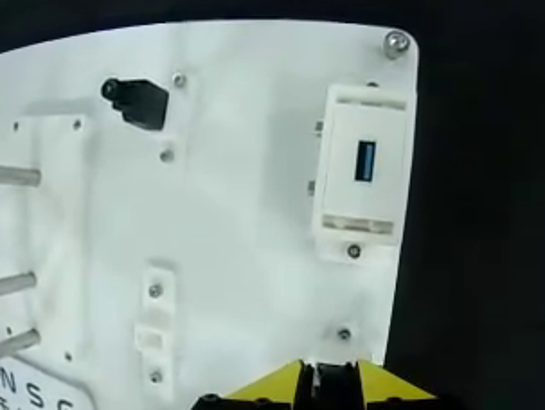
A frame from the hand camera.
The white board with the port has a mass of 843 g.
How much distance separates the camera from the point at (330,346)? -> 5.3 inches
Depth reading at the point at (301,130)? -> 5.5 inches
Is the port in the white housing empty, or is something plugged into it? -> The port is empty, with nothing plugged into it.
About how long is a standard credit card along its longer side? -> A standard credit card is about 8.6 centimetres long.
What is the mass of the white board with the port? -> 843 g
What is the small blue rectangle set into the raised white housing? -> It looks like a USB port.
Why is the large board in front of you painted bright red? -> It's white, not red.
